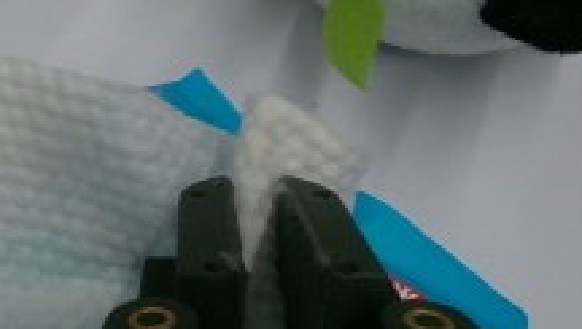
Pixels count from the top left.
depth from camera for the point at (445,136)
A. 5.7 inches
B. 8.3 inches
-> B
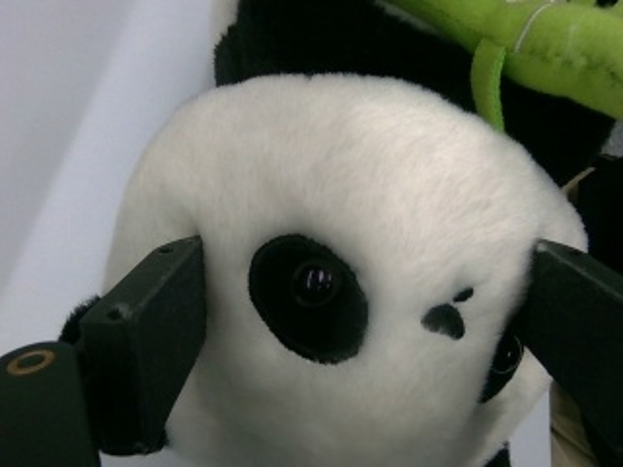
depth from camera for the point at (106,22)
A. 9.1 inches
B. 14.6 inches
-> A
